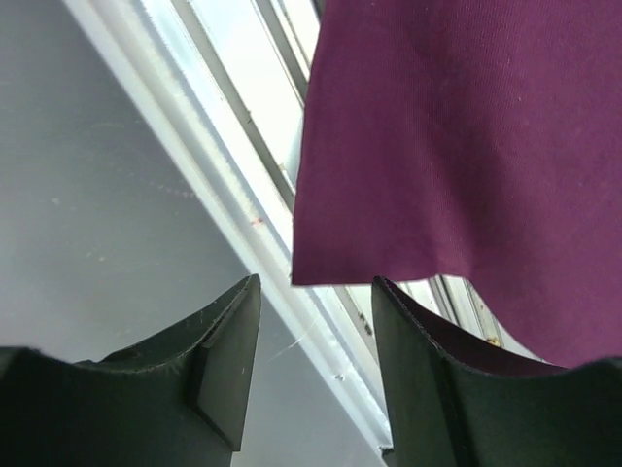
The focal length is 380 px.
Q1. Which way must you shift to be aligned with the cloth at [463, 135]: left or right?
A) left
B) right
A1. B)

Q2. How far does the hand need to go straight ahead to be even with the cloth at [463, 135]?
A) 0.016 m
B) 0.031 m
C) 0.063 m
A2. B)

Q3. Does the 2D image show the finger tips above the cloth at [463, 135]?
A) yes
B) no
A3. B)

